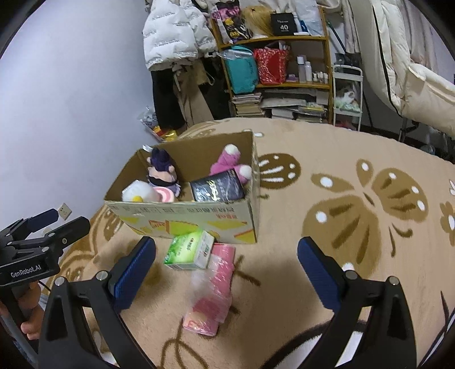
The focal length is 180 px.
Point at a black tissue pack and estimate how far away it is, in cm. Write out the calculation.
Location: (217, 187)
Edges: (193, 197), (240, 182)
Apparent span = sqrt((240 - 193)^2 + (197 - 182)^2) = 49 px
True span ≈ 6.3 cm
Depth = focal length * true span / apparent span = 180 * 6.3 / 49 = 23.1 cm
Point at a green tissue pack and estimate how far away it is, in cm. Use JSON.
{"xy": [189, 250], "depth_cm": 21.8}
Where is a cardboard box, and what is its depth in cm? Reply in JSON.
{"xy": [199, 218], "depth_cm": 21.8}
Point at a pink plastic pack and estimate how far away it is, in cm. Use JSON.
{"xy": [212, 287], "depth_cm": 20.0}
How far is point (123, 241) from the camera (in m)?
0.304
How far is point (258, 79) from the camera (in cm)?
95.8
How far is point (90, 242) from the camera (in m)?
0.330
